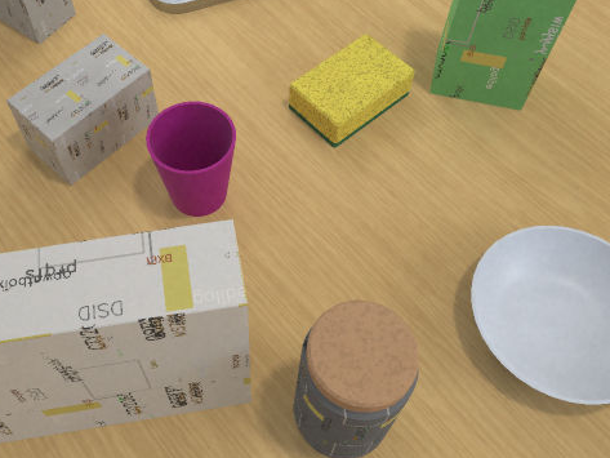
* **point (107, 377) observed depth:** 45.9 cm
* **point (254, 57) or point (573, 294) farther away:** point (254, 57)
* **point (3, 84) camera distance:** 72.4 cm
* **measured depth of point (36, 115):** 61.3 cm
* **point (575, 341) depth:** 61.4 cm
